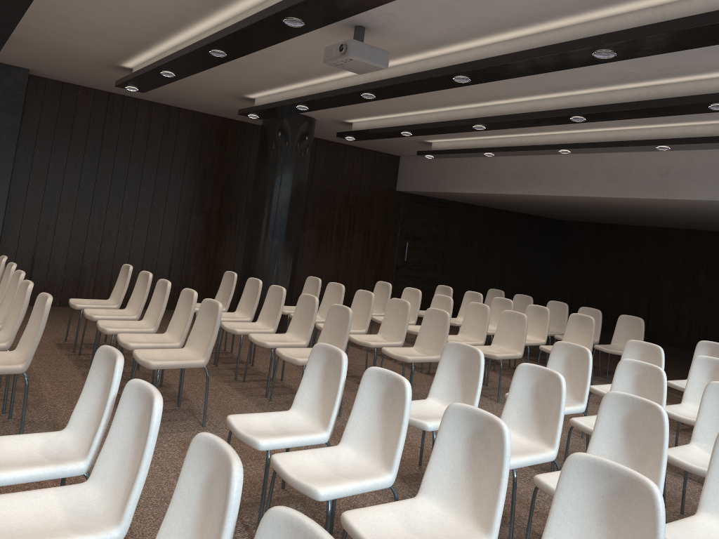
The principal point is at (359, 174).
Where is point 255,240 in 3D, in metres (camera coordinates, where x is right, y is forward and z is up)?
(-1.48, 8.78, -0.94)

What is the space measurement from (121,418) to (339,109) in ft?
20.2

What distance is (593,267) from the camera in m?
14.5

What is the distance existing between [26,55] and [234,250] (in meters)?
4.40

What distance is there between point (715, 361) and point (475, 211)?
843cm

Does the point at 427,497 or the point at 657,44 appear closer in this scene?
the point at 427,497

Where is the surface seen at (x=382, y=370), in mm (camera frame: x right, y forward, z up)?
(117, 3160, -1005)

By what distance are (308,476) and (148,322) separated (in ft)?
11.5

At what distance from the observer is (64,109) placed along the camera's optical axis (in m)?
8.73

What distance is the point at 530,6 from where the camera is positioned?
398cm

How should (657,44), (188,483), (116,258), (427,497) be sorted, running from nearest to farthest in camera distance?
(188,483)
(427,497)
(657,44)
(116,258)

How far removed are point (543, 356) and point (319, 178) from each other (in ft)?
15.8

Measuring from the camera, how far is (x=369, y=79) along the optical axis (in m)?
6.08

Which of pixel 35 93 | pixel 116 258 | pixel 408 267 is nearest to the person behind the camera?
pixel 35 93

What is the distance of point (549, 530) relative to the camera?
7.24 ft

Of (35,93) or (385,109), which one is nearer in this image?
(385,109)

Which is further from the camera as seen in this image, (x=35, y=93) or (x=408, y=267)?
(x=408, y=267)

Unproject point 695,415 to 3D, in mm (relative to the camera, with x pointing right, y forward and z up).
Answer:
(2698, 4942, -1933)

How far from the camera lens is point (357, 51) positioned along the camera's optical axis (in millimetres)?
4558

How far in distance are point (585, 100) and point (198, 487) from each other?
5099 millimetres

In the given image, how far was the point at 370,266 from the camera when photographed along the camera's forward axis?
11867 millimetres

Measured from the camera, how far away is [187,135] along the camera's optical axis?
385 inches

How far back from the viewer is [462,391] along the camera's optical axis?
4181 millimetres
